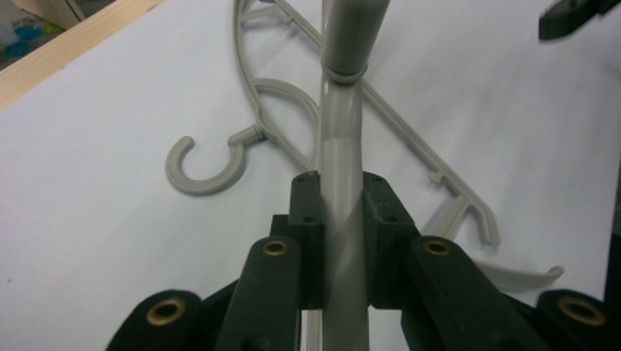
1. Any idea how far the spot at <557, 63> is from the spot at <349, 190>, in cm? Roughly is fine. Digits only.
33
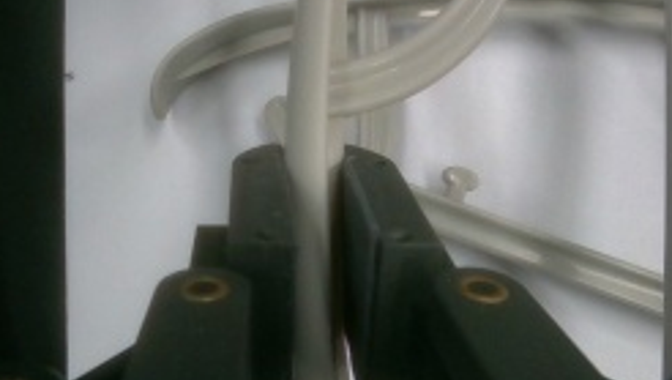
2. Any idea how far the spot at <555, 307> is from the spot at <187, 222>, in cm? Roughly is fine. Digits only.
11
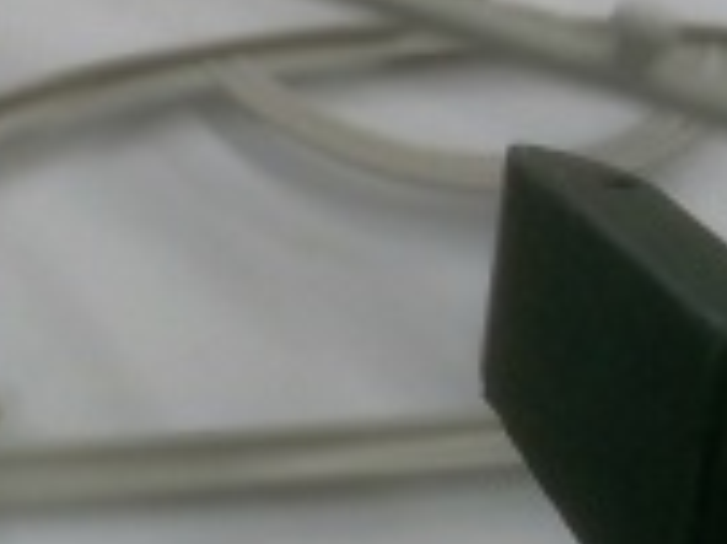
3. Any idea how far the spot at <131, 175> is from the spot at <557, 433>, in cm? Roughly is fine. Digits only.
16
